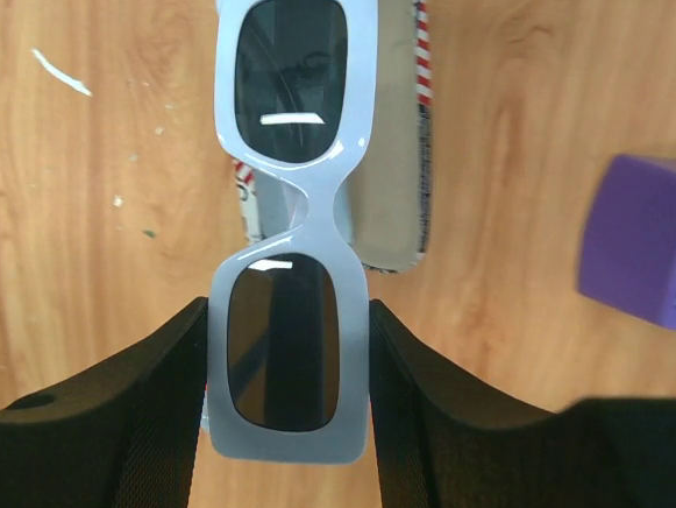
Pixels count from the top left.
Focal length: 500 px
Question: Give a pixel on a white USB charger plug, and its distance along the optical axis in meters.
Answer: Not in view

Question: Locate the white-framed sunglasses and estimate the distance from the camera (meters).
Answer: (x=322, y=211), 0.13 m

